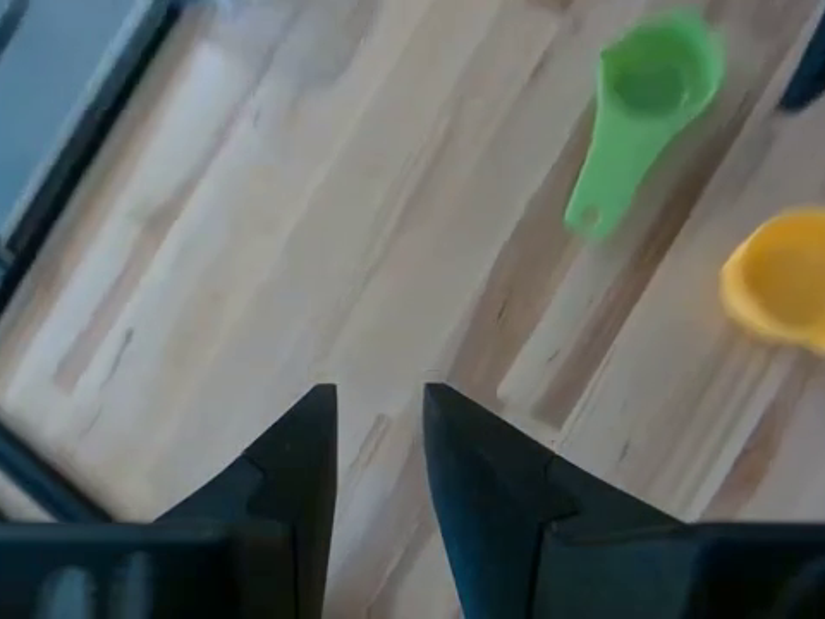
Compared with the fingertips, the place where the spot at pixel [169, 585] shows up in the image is lower.
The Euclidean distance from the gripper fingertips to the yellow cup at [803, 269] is 33.0 centimetres.
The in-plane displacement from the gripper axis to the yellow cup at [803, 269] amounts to 25.5 centimetres right and 2.8 centimetres down.
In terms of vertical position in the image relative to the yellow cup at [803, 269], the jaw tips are further down.
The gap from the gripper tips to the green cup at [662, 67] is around 36.2 centimetres.
